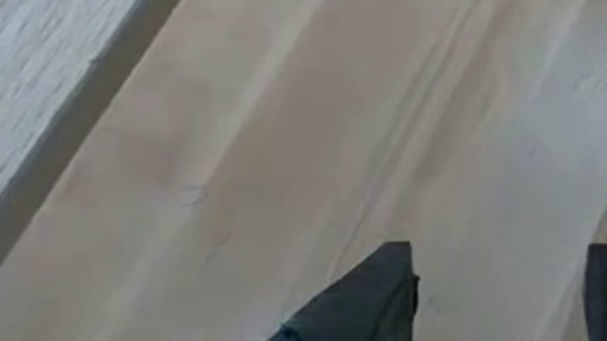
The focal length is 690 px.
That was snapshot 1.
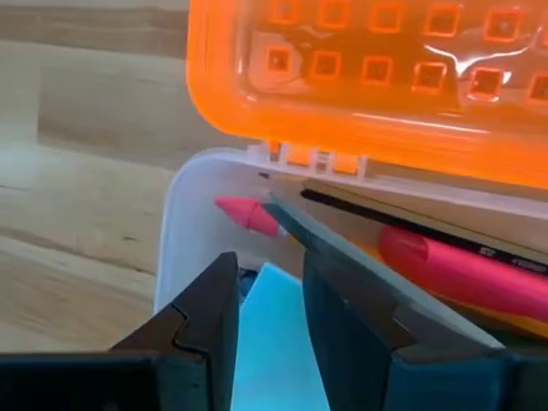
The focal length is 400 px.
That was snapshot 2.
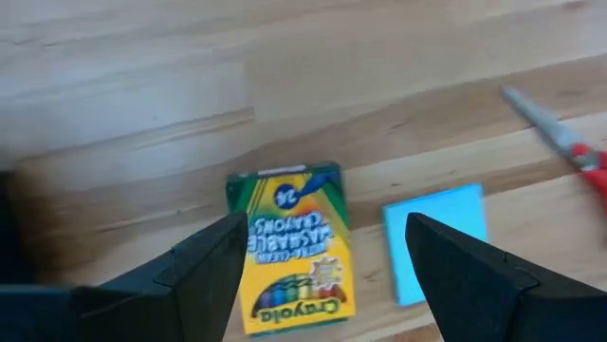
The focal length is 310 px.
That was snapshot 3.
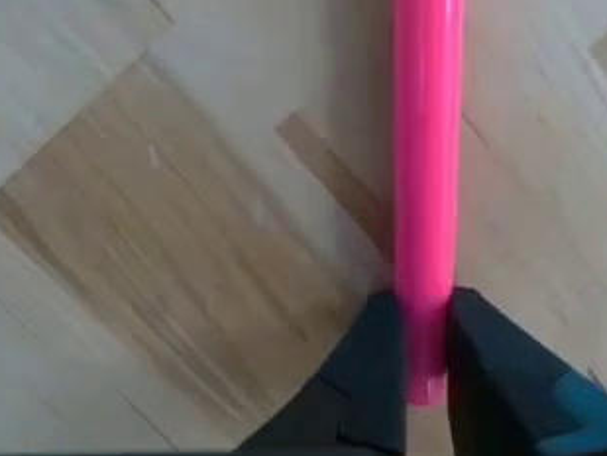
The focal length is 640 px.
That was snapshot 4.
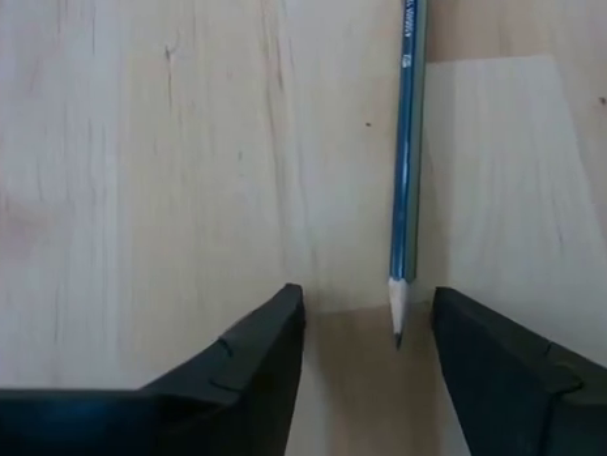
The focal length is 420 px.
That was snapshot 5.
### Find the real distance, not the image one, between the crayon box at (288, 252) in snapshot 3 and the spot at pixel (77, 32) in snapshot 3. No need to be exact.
197 mm.

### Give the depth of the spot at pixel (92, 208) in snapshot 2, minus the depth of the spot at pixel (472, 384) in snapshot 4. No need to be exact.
96 mm.

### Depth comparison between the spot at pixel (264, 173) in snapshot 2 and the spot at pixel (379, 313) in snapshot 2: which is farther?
The spot at pixel (264, 173) in snapshot 2.

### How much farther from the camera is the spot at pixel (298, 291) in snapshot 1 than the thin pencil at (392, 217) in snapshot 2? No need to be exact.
110 mm.

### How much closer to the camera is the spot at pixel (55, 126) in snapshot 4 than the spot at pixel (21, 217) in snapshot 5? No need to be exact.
23 mm.

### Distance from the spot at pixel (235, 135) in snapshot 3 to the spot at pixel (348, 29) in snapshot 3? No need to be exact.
109 mm.

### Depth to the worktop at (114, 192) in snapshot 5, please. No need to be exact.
120 mm.

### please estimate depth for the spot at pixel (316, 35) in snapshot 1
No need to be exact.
274 mm.

